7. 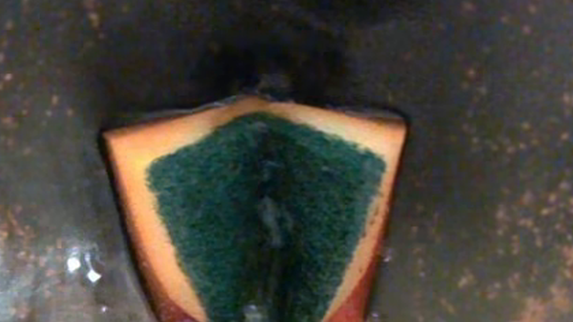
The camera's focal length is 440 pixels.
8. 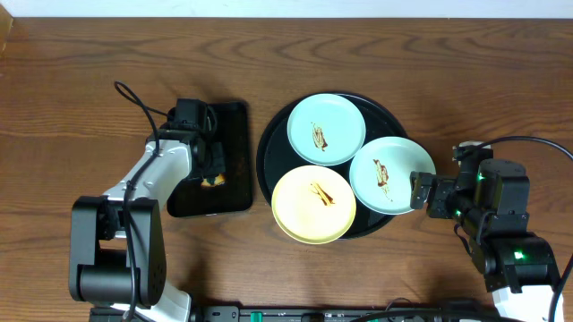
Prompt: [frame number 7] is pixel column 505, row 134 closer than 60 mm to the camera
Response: Nope.

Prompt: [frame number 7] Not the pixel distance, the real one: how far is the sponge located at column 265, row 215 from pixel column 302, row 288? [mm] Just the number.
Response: 15

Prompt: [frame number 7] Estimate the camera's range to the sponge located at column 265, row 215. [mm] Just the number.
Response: 83

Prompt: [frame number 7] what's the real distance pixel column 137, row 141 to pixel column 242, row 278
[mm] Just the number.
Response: 34

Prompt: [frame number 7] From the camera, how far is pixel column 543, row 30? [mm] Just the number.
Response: 98

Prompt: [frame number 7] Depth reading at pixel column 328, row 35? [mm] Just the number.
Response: 93

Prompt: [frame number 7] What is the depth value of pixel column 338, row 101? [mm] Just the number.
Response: 96

